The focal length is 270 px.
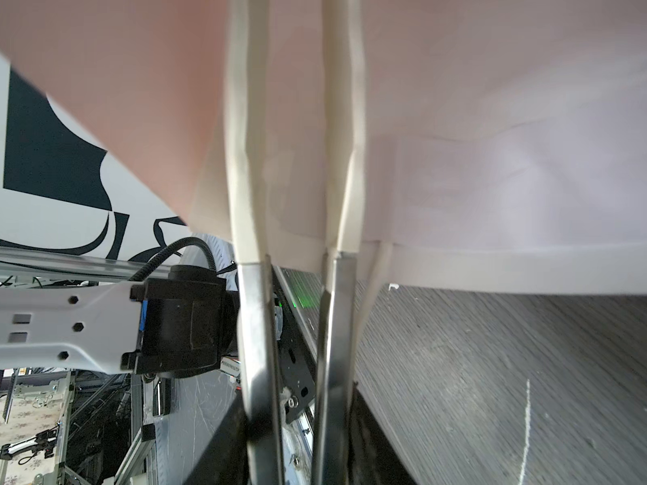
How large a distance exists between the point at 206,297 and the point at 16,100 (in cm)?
38.6

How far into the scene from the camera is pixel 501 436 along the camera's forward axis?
16.6 cm

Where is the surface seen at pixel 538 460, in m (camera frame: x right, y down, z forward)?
(0.114, 0.108, 0.154)

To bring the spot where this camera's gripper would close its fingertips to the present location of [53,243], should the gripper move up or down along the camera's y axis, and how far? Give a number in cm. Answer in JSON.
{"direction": "up", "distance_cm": 5.1}

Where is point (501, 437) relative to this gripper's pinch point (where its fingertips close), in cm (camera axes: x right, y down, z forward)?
(11.2, 5.5, 7.3)

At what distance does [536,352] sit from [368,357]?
11.3 centimetres

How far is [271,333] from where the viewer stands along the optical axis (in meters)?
0.069

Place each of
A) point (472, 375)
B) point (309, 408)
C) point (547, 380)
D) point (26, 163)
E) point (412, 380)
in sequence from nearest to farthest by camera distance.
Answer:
point (547, 380) → point (472, 375) → point (412, 380) → point (309, 408) → point (26, 163)

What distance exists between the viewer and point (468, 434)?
17.7 cm

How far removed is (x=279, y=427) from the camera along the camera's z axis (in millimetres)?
69

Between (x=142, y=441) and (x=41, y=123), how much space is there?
58.0 centimetres

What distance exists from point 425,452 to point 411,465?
1.5 centimetres

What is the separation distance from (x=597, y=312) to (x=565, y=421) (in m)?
0.055

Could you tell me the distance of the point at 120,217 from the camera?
46.9 cm

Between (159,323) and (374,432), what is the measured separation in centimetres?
19.8

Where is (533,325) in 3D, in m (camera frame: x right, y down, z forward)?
(0.118, 0.044, 0.165)

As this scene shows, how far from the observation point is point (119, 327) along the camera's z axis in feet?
0.623

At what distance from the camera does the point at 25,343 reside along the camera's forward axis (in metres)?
0.159

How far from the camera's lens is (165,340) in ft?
0.676

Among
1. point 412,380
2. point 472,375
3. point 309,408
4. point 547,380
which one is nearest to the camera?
point 547,380

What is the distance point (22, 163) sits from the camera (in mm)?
359

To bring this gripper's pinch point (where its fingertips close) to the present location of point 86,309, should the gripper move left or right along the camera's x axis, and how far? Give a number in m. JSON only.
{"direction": "left", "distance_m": 0.161}

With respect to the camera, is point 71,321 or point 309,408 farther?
point 309,408

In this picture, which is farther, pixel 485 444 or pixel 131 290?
pixel 131 290

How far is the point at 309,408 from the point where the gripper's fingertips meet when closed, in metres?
0.201

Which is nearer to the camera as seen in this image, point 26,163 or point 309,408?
point 309,408

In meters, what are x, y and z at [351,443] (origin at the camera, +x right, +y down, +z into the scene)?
(0.007, 0.050, 0.072)
